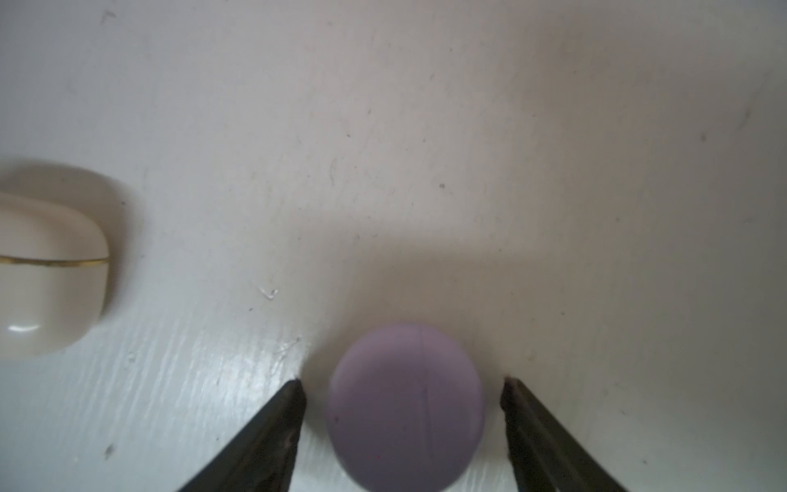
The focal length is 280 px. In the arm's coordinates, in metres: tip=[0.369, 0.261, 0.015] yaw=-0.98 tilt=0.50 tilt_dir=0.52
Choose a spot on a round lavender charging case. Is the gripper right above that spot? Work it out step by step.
Round lavender charging case: pixel (404, 409)
Going straight down, the gripper lands at: (400, 395)
Offset right in the image ≈ 0.001 m
Offset up in the image ≈ 0.003 m
Image right, in the arm's axes = (cos(yaw), sin(yaw)) = (cos(-0.98), sin(-0.98)) = (0.557, -0.830)
Image up, in the arm's axes = (-sin(yaw), cos(yaw)) = (0.830, 0.557)
Move = offset right * image right + offset up * image up = 0.001 * (0.557, -0.830) + 0.003 * (0.830, 0.557) = (0.003, 0.001) m
New position = tip + move = (0.369, 0.261) + (0.003, 0.001) = (0.372, 0.262) m
Distance to move = sqrt(0.003^2 + 0.001^2) = 0.003 m
Lined up (within 0.02 m)? 0.003 < 0.02, so yes
